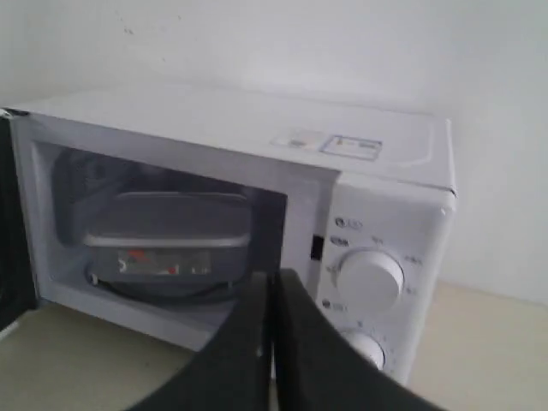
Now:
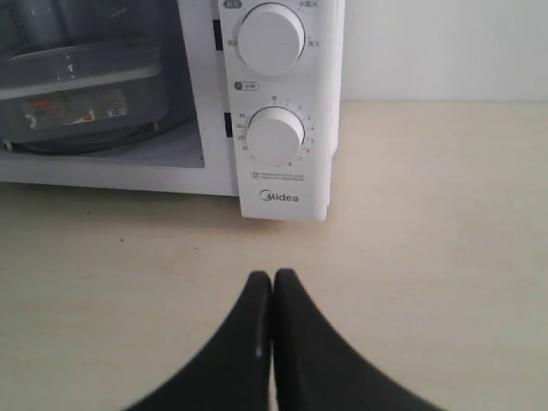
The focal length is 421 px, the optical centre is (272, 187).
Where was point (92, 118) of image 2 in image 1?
[176, 272]
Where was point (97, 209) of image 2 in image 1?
[156, 361]
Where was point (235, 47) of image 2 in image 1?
[332, 274]
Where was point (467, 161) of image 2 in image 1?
out of view
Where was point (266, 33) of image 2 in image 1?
[367, 276]
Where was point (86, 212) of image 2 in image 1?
[145, 363]
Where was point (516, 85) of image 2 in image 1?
out of view
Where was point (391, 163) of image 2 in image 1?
[461, 375]
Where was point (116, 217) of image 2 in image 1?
hidden
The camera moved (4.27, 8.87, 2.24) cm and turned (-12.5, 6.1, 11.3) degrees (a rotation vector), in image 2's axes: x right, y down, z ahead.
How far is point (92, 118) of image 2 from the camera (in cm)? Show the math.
Match in image 1: (176, 272)
Lens distortion: small
Without the rotation = (176, 272) rotated by (12.5, -6.1, -11.3) degrees = (140, 202)
Shift in y = 202 - 118 = 84 px
Pixels from centre = 202 - 187 = 15 px
Depth = (focal length * move down - pixels from centre * move ahead) / shift = (421 * 8.87 - 15 * 2.24) / 84 = (3734.27 - 33.6) / 84 = 3700.67 / 84 = 44.1 cm
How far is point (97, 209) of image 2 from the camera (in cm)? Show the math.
Match in image 1: (156, 361)
Lens distortion: small
Without the rotation = (156, 361) rotated by (12.5, -6.1, -11.3) degrees = (143, 287)
Shift in y = 287 - 209 = 78 px
Pixels from centre = 287 - 187 = 100 px
Depth = (focal length * move down - pixels from centre * move ahead) / shift = (421 * 8.87 - 100 * 2.24) / 78 = (3734.27 - 224) / 78 = 3510.27 / 78 = 45.0 cm
